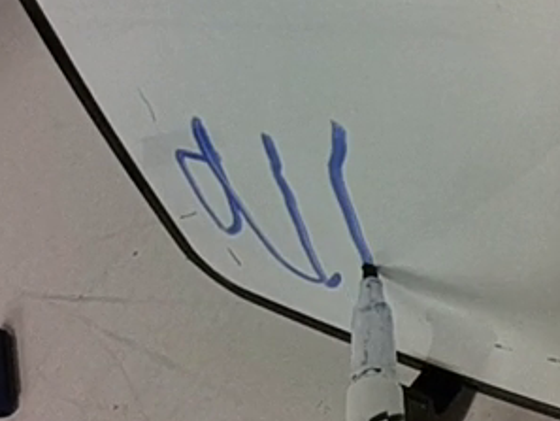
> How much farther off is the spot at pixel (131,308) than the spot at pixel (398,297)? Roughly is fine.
roughly 11 centimetres
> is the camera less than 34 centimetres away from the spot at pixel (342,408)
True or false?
true
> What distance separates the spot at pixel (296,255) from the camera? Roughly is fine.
roughly 16 centimetres
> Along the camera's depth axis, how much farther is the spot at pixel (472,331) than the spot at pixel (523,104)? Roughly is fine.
roughly 6 centimetres
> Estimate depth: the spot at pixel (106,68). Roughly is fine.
roughly 14 centimetres
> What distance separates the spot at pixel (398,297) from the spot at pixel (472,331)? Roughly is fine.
roughly 2 centimetres
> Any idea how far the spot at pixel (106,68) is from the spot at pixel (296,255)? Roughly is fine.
roughly 6 centimetres
